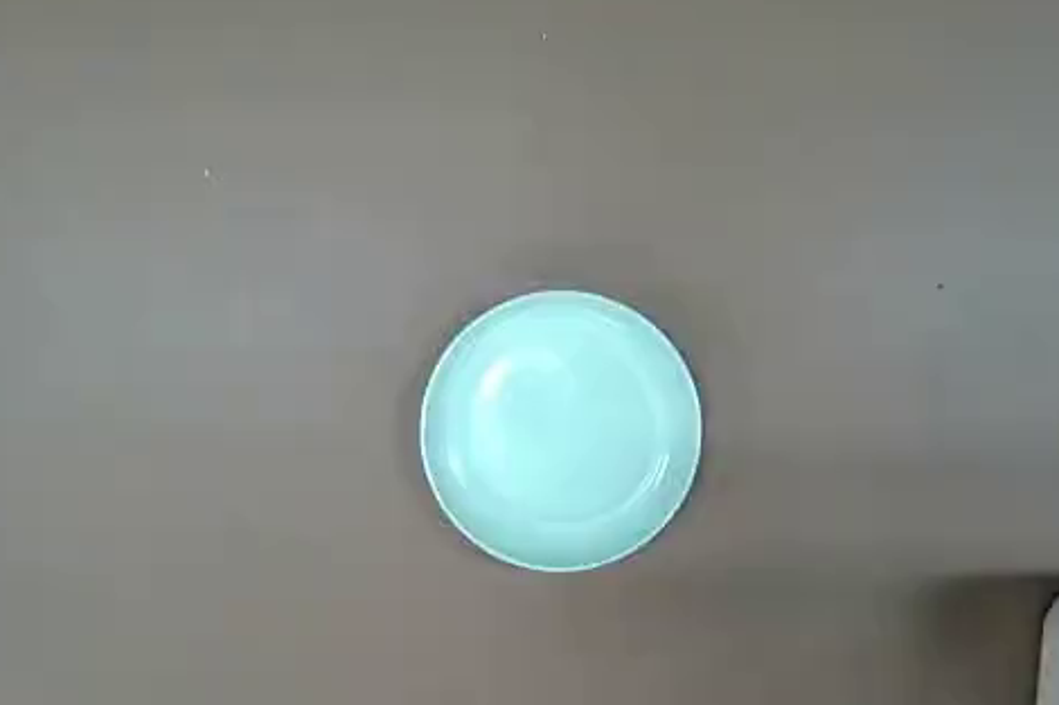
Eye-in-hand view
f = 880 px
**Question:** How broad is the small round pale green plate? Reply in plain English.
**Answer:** I'd say 0.198 m.

